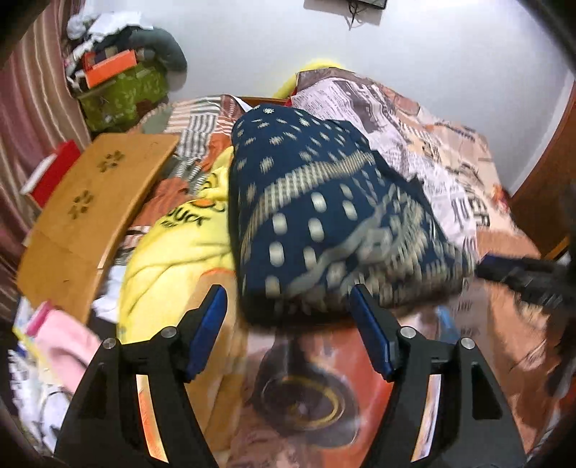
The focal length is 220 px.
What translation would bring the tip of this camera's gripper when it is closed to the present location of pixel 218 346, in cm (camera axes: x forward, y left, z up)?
(5.4, 6.8, -7.5)

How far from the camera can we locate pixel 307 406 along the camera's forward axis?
186mm

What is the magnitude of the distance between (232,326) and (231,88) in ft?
4.586

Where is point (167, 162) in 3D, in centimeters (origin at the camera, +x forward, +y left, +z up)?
(44.1, 28.3, 16.2)

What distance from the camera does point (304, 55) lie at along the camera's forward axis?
94.8 centimetres

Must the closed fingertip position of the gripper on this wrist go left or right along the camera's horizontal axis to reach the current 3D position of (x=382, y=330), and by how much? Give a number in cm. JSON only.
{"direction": "right", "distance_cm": 3.6}

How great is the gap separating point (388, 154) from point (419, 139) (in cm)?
17.9

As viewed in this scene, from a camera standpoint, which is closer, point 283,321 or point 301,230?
point 301,230

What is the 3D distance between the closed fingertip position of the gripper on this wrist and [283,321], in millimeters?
108

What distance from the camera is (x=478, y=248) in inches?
9.98

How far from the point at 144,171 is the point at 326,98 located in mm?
410

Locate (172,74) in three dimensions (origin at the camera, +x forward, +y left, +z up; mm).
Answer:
(1009, 753, 1019)

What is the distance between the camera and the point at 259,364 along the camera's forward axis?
0.676 ft

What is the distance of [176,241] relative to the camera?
218 mm

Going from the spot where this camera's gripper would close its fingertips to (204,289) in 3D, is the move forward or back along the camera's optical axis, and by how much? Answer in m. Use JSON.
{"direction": "forward", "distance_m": 0.071}

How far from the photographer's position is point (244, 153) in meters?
0.167

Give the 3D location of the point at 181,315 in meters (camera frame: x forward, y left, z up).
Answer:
(0.184, 0.103, -0.080)

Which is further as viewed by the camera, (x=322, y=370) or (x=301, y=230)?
(x=322, y=370)

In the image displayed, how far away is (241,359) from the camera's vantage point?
19.9 cm

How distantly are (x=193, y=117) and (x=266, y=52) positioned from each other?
71.6 centimetres

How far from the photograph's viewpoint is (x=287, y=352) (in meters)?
0.222

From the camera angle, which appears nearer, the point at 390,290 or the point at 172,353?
the point at 172,353

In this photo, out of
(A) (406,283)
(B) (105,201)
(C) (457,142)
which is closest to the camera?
(A) (406,283)

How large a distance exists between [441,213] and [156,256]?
40.8 cm

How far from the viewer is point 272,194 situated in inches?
5.19

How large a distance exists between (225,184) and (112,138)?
424 mm

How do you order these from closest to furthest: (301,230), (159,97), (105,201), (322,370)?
(301,230) → (322,370) → (105,201) → (159,97)
